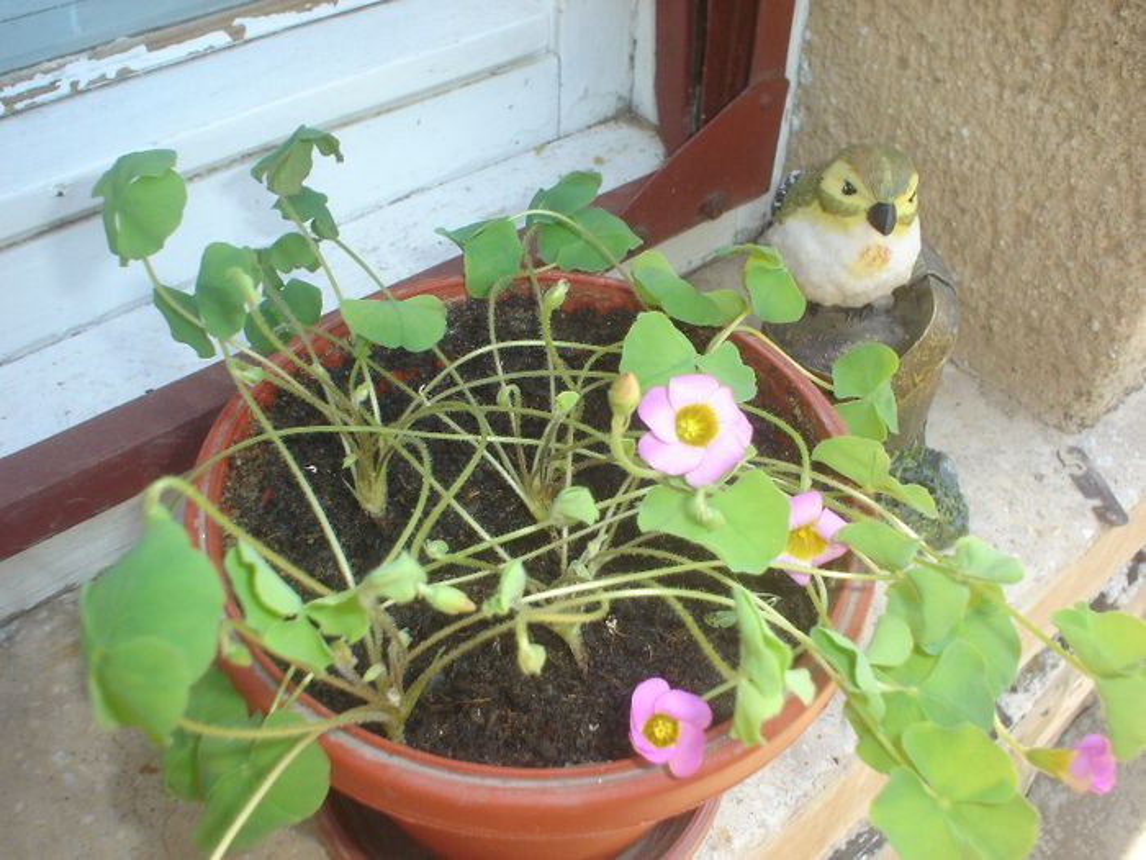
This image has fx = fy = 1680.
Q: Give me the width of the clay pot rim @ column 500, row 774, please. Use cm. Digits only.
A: 21.0
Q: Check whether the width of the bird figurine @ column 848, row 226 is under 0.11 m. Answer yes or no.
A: yes
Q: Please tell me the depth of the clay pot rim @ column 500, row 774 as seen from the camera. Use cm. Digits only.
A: 52.2
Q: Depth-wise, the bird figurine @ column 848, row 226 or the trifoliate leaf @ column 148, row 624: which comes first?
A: trifoliate leaf
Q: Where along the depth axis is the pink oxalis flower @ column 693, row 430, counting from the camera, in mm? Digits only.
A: 529
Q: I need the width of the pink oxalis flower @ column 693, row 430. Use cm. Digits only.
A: 3.6
